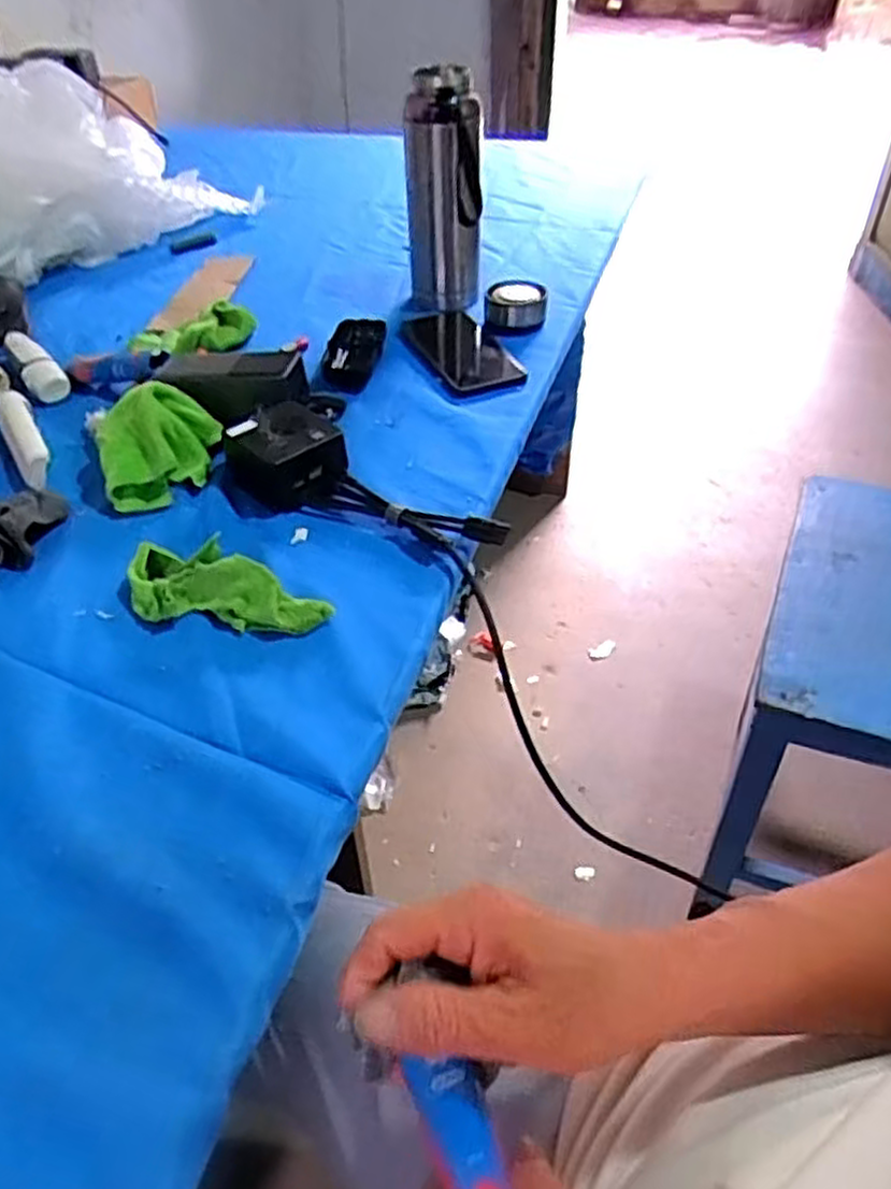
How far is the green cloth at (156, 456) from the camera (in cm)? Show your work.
Endpoints: (89, 429), (223, 429)
Real span ≈ 11.2 cm
Apparent span = 223 - 89 = 134 px
Focal length ≈ 810 px
Depth = focal length · real span / apparent span = 810 · 11.2 / 134 = 67.7 cm
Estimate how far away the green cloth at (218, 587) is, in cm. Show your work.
Endpoints: (127, 590), (334, 610)
Real span ≈ 14.6 cm
Apparent span = √((334 - 127)² + (610 - 590)²) = 208 px
Depth = focal length · real span / apparent span = 810 · 14.6 / 208 = 56.9 cm
